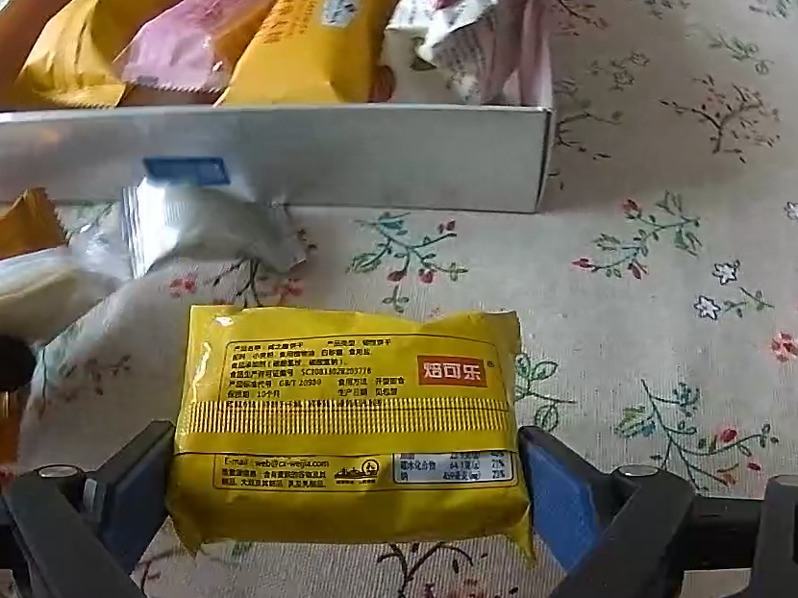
the yellow packet @ <350, 424> width estimate: 4.6 cm
camera range to the yellow packet @ <350, 424>: 13.1 cm
max dimension of the yellow packet @ <350, 424>: 6.5 cm
